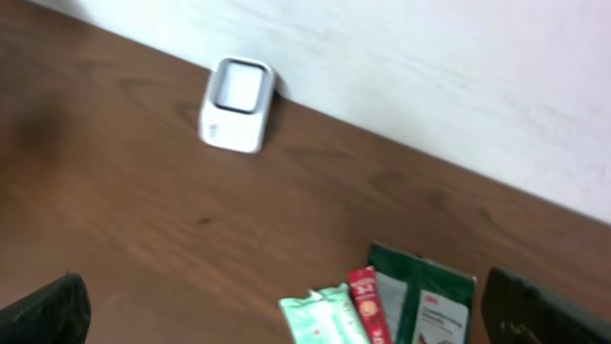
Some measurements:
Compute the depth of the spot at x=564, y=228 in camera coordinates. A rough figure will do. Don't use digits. Sixty-two centimetres.
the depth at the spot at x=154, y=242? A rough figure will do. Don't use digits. Fifty centimetres.
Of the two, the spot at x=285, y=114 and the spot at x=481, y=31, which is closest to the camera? The spot at x=481, y=31.
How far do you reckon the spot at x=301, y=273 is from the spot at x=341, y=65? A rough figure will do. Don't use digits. Thirty-one centimetres.
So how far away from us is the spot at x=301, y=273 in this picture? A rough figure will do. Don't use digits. Fifty-one centimetres.
